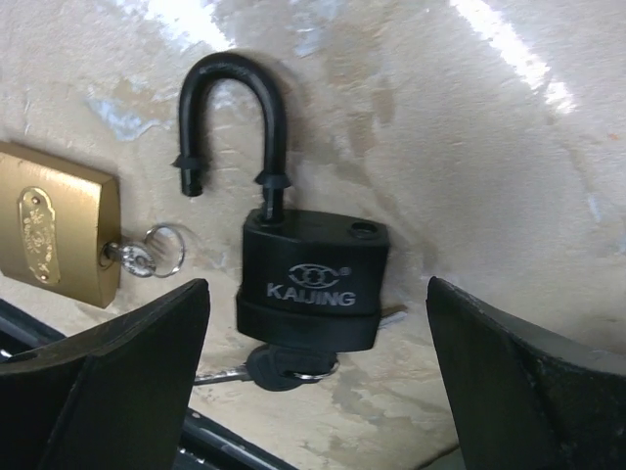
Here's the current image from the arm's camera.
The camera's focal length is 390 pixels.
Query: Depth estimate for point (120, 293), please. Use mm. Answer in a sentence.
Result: The camera is 192 mm from point (120, 293).
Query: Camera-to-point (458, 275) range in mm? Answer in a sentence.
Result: It's 155 mm away.
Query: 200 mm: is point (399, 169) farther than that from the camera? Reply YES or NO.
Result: NO
